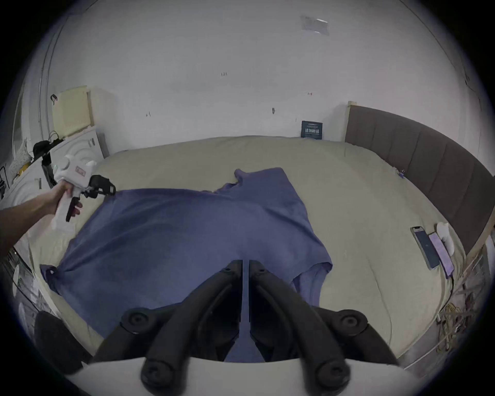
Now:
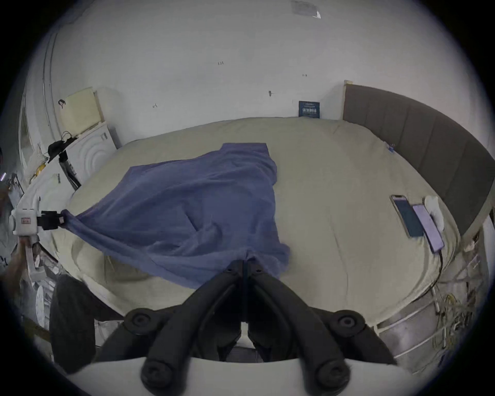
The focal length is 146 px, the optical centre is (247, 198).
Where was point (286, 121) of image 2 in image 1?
[291, 141]
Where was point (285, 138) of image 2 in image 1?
[298, 163]
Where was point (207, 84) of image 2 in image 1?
[207, 96]
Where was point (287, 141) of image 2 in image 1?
[301, 167]
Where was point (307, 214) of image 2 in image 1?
[348, 263]
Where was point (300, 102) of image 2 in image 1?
[303, 122]
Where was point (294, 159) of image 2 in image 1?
[317, 189]
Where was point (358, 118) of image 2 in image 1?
[363, 140]
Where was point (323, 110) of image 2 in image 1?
[325, 131]
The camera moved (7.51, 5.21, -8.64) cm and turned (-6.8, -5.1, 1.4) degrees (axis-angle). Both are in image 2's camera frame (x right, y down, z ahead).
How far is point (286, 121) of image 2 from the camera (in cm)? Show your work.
Same point in image 1: (291, 141)
Lens distortion: too large to triangulate
Depth by eye ≈ 83.2 cm
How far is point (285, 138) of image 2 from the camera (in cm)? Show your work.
Same point in image 1: (298, 163)
Lens distortion: small
Corrected for the turn = (298, 163) rotated by (6.8, 5.1, -1.4) degrees = (314, 141)
Shift in x = 314 − 285 = 29 px
Pixels from centre = 314 − 247 = 67 px
Depth = (focal length × move right − pixels from centre × move ahead) ÷ shift = (146 × 7.51 − 67 × (-8.64)) ÷ 29 = (1096.46 − (-578.88)) ÷ 29 = 1675.34 ÷ 29 = 57.8 cm
